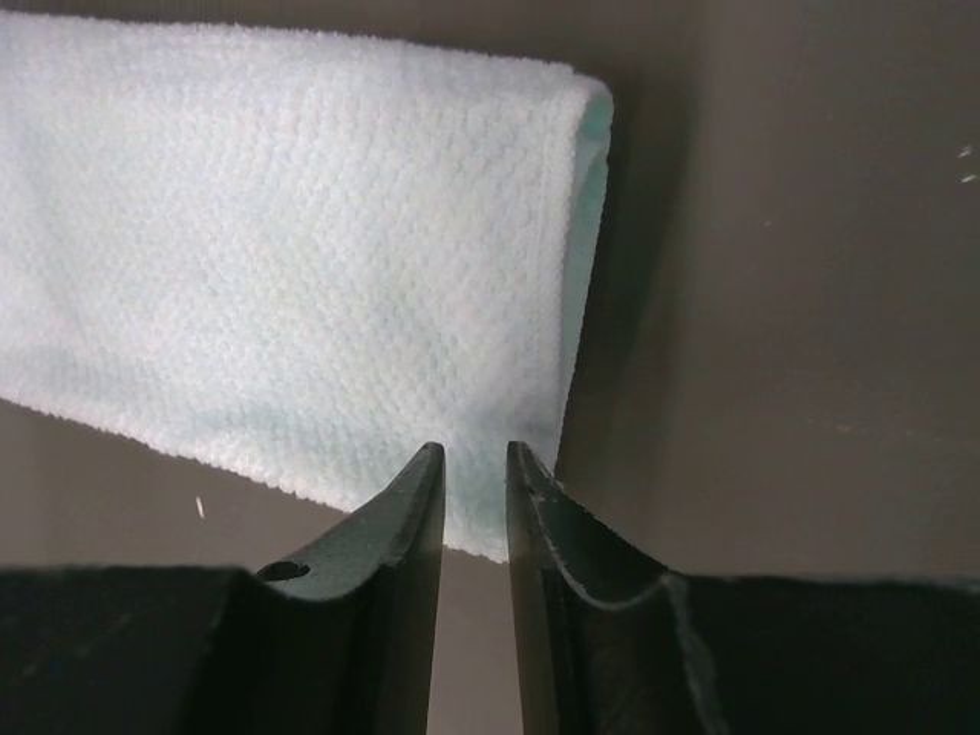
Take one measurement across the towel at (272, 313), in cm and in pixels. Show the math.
Physical size ≈ 12.4 cm
Opposite edges: (250, 476), (311, 33)
Size in pixels = √((311 − 250)² + (476 − 33)²) = 447 px
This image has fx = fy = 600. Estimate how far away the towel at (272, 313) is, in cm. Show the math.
Distance = focal length × physical size ÷ size in pixels = 600 × 12.4 ÷ 447 = 16.6 cm
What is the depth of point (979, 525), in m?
0.135
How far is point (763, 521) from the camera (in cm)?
15.2
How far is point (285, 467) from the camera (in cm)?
17.8
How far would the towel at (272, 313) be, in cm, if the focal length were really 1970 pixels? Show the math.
Distance = focal length × physical size ÷ size in pixels = 1970 × 12.4 ÷ 447 = 54.6 cm
